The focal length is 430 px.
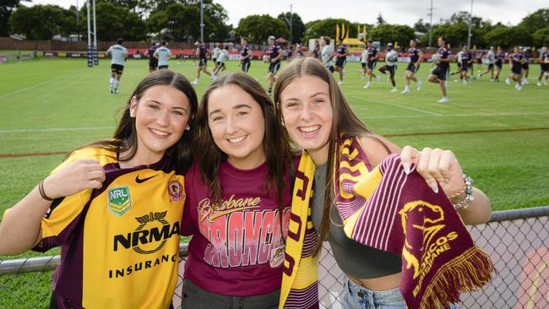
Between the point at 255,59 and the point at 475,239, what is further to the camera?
the point at 255,59

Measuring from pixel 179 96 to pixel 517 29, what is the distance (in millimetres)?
88740

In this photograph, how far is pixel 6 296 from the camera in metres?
3.21

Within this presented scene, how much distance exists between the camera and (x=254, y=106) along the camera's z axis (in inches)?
88.4

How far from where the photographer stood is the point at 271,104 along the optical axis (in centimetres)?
239

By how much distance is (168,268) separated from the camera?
2109 mm

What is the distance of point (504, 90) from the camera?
20.2 metres

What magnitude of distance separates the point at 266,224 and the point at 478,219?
97cm

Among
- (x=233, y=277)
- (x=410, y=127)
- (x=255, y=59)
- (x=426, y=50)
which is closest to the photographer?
(x=233, y=277)

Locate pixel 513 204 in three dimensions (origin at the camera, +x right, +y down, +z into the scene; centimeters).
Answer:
(292, 62, 525)

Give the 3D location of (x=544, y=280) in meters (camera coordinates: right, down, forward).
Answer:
(2.45, 1.15, 3.88)

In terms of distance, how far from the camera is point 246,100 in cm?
222

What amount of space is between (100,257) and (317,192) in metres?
1.05

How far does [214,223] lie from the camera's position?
2131 mm

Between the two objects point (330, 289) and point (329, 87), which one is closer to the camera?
point (329, 87)

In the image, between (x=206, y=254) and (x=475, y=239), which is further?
(x=475, y=239)

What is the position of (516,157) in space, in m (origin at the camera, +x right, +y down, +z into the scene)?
(4.32, 0.05, 7.64)

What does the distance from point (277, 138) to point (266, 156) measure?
0.42 ft

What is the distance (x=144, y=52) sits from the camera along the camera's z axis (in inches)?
2105

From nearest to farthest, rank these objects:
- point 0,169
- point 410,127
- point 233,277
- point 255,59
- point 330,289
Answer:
point 233,277 → point 330,289 → point 0,169 → point 410,127 → point 255,59

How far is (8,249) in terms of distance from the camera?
1762 millimetres

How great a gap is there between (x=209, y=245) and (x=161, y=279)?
0.90 feet

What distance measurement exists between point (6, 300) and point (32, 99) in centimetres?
1290
